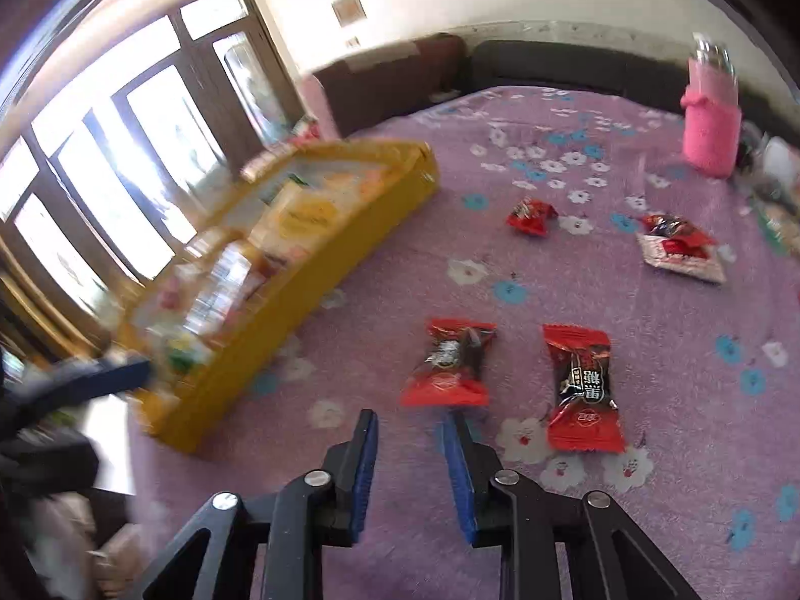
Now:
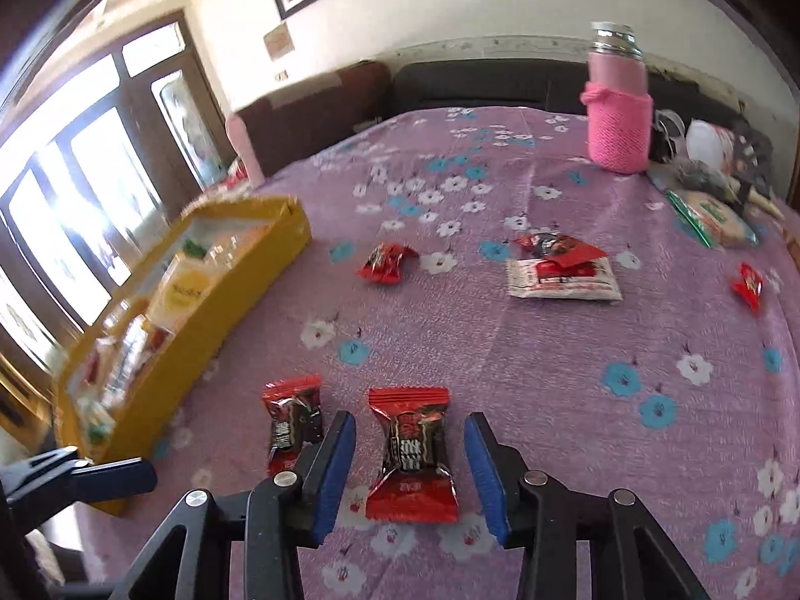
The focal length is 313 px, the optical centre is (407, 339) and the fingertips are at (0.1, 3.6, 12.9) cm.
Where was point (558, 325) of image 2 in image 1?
[680, 295]
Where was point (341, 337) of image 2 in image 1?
[495, 277]
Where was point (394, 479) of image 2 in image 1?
[575, 408]
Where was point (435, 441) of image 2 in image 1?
[607, 376]
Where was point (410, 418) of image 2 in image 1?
[586, 353]
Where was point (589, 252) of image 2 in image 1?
[704, 238]
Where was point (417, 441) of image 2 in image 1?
[597, 372]
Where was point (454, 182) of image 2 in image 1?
[574, 157]
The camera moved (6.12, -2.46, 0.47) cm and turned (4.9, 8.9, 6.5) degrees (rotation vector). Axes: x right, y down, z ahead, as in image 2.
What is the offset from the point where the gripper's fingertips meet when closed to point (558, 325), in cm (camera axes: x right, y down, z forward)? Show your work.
In image 1: (680, 295)
Lens distortion: too large to triangulate
Estimated depth ≈ 16.1 cm
Right of the camera ≈ 8.4 cm
Down from the camera ≈ -0.8 cm
From the fingertips = (right, down, depth) - fingertips = (8.4, -0.8, 16.1) - (0.1, 3.6, 12.9) = (8.3, -4.4, 3.2) cm
Between the fingers? no
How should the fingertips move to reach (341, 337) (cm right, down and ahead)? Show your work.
In image 1: (495, 277)
Lens distortion: small
Without the rotation = (495, 277) rotated by (-4.9, -8.9, -6.5) degrees = (438, 299)
Shift in x = 438 - 341 = 97 px
Pixels from centre = 438 - 407 = 31 px
Depth = (focal length · move right - pixels from centre · move ahead) / shift = (313 · 6.12 - 31 · 0.47) / 97 = (1915.56 - 14.57) / 97 = 1900.99 / 97 = 19.6 cm
Right of the camera ≈ -4.3 cm
Down from the camera ≈ -0.2 cm
From the fingertips = (right, down, depth) - fingertips = (-4.3, -0.2, 19.6) - (0.1, 3.6, 12.9) = (-4.4, -3.8, 6.7) cm
Between the fingers? no
